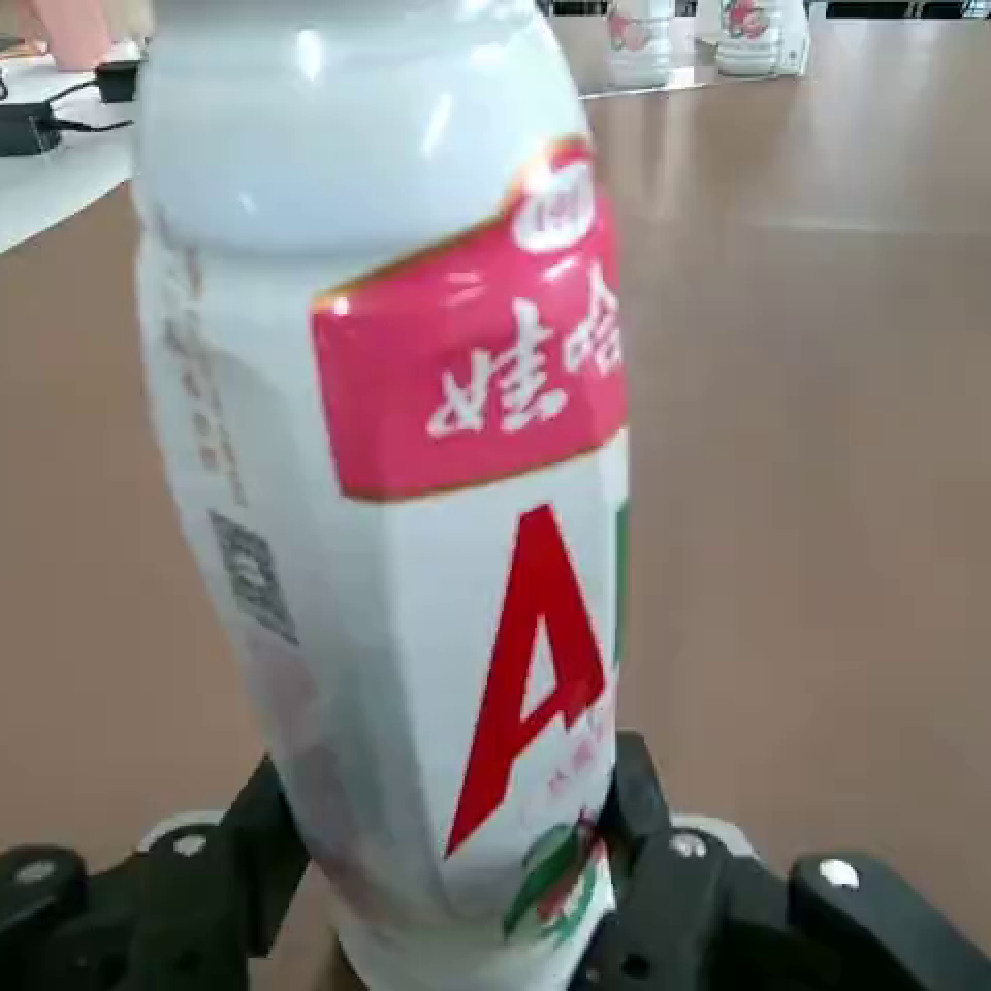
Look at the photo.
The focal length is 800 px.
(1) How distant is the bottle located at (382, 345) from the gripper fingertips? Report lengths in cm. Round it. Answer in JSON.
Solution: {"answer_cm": 11}
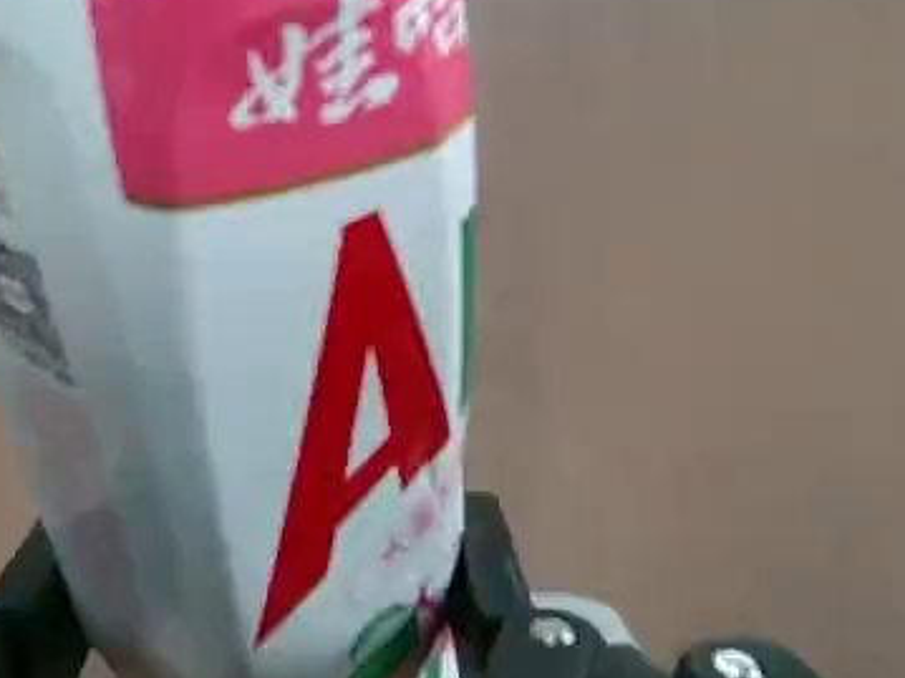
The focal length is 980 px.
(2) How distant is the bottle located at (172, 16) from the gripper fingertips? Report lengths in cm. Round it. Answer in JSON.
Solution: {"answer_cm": 11}
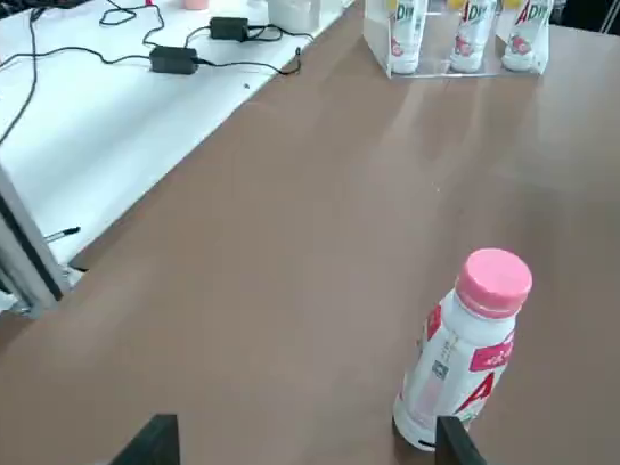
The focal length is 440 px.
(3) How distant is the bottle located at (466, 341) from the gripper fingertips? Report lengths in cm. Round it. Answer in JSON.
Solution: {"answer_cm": 15}
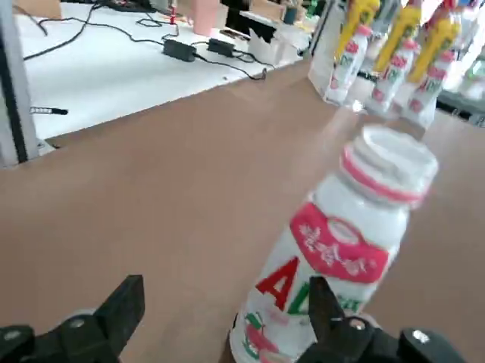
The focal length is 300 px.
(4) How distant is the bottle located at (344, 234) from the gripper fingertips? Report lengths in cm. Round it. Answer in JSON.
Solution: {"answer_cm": 6}
